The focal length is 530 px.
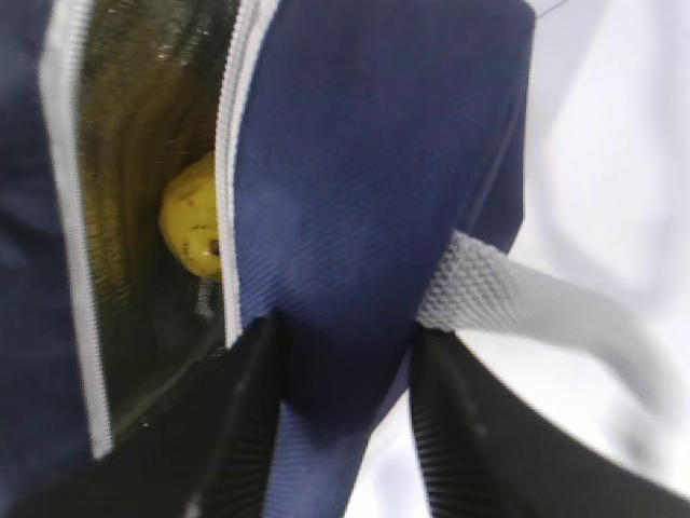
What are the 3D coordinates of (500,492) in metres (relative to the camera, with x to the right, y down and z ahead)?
(0.017, 0.029, 0.060)

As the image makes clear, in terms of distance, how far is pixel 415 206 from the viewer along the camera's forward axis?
0.102 m

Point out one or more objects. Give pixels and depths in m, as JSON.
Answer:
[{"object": "pear", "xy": [192, 229], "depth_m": 0.240}]

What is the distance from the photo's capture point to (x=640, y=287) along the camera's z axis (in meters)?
0.247

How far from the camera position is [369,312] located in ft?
0.342

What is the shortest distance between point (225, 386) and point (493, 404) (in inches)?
1.68

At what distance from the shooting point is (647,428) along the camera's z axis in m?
0.248

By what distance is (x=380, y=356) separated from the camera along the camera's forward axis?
0.108 meters

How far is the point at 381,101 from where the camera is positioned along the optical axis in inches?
4.02

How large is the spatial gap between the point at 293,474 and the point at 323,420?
0.61 inches

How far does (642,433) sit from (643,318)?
0.178ft

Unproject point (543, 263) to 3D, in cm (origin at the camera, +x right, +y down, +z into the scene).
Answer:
(10.1, 1.3, 27.4)

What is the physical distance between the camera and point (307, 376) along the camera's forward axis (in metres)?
0.111

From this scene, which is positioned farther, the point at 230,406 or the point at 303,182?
the point at 303,182

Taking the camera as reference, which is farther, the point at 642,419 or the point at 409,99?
the point at 642,419

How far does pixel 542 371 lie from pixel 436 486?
202 mm

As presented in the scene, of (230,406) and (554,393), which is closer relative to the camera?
(230,406)

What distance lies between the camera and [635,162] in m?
0.247
